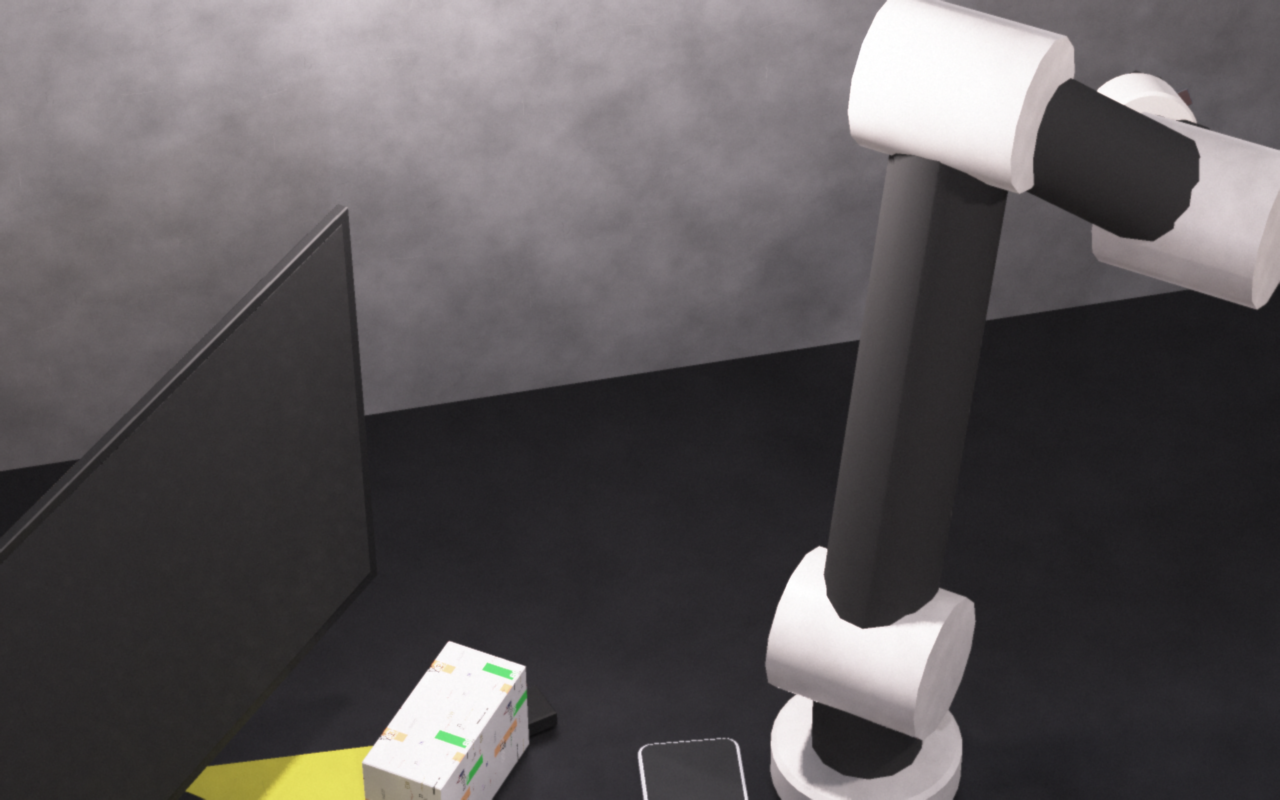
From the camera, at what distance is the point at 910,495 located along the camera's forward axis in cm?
243.9

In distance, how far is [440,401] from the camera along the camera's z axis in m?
2.935

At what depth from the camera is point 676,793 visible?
260.0 centimetres

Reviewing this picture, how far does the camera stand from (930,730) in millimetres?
2535

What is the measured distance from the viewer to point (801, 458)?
2.882 m

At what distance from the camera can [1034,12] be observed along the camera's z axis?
281.2 centimetres

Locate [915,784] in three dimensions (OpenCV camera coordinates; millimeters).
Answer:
(195, 273, 2568)

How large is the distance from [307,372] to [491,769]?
35.0cm

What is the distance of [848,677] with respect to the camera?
2496mm

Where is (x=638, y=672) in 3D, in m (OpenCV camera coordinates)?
(-0.001, 0.203, 2.704)

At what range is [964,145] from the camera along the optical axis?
230.2cm

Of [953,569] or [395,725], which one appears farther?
[953,569]

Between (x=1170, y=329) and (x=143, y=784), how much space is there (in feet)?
3.355

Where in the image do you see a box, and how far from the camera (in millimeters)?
(453, 732), 2545 millimeters

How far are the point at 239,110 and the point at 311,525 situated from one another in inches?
14.80

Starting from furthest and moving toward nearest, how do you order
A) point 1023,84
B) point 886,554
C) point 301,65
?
1. point 301,65
2. point 886,554
3. point 1023,84

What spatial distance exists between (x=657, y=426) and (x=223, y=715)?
1.863 feet

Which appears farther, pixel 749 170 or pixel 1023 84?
pixel 749 170
